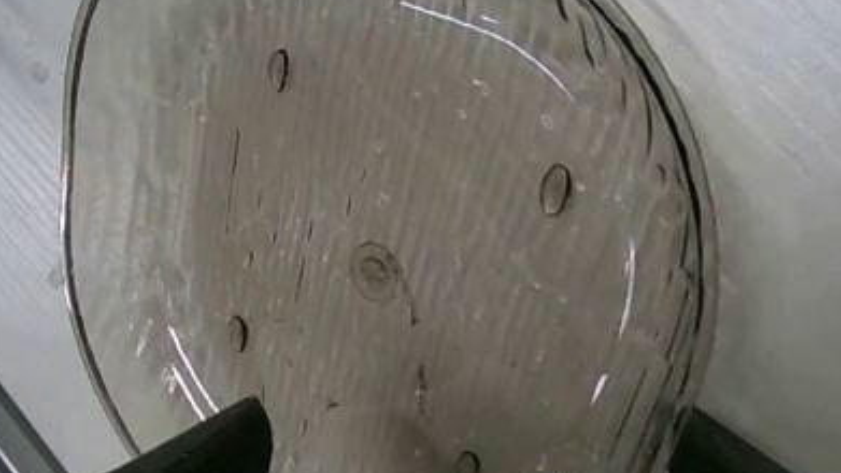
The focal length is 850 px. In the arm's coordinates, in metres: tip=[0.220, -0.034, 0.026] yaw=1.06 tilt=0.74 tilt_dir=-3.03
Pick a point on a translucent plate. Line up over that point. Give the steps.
Translucent plate: pixel (388, 198)
Where the gripper would land: (516, 387)
Error right in the picture ≈ -0.028 m
Error up in the picture ≈ 0.034 m
Picture right, in the arm's axes = (cos(yaw), sin(yaw)) = (cos(1.06), sin(1.06)) = (0.489, 0.872)
Picture up, in the arm's axes = (-sin(yaw), cos(yaw)) = (-0.872, 0.489)
Move = error right · picture right + error up · picture up = -0.028 · (0.489, 0.872) + 0.034 · (-0.872, 0.489) = (-0.043, -0.008) m
New position = tip + move = (0.220, -0.034) + (-0.043, -0.008) = (0.177, -0.042) m
Length of the move = √((-0.043)² + (-0.008)²) = 0.044 m
Lined up before moving (within 0.02 m)? 0.044 ≥ 0.02, so no
